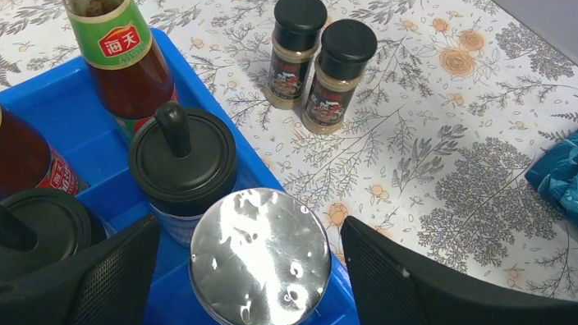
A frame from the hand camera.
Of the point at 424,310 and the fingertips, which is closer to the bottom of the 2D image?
The point at 424,310.

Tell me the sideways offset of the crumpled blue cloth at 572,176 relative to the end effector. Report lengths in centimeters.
Right 28.4 centimeters.

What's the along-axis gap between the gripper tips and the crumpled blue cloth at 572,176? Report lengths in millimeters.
About 121 millimeters.

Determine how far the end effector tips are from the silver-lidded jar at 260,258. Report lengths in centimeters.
About 1.9 centimeters.

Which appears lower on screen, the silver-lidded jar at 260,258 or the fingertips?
The silver-lidded jar at 260,258.

